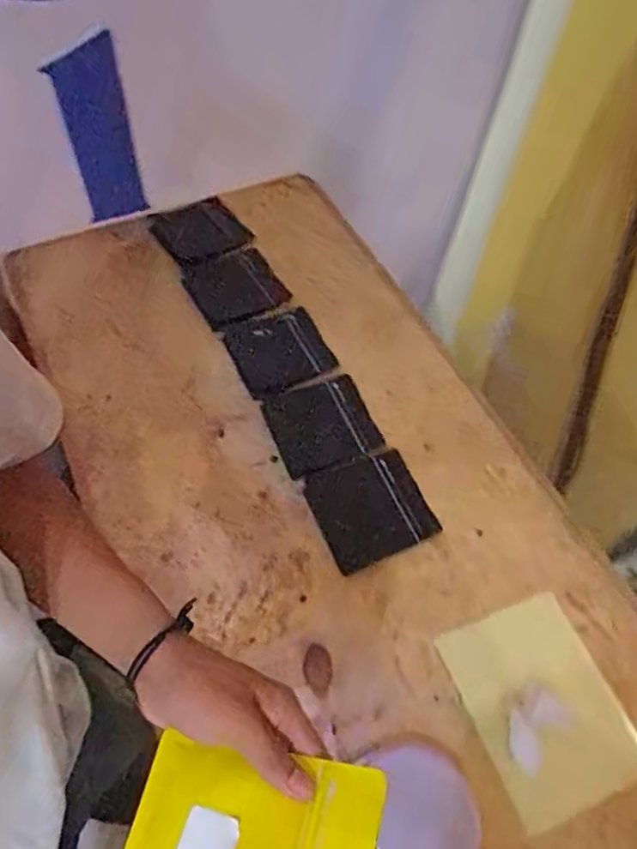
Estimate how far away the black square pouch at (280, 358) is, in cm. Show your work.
Opposite edges: (236, 368), (319, 333)
Real size ≈ 14.0 cm
Apparent size = √((319 − 236)² + (368 − 333)²) = 90 px
Focal length ≈ 600 px
Distance = focal length × real size / apparent size = 600 × 14.0 / 90 = 93.3 cm
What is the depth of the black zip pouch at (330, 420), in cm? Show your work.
Opposite edges: (274, 442), (367, 409)
Real size ≈ 14.2 cm
Apparent size = √((367 − 274)² + (442 − 409)²) = 99 px
Distance = focal length × real size / apparent size = 600 × 14.2 / 99 = 86.1 cm
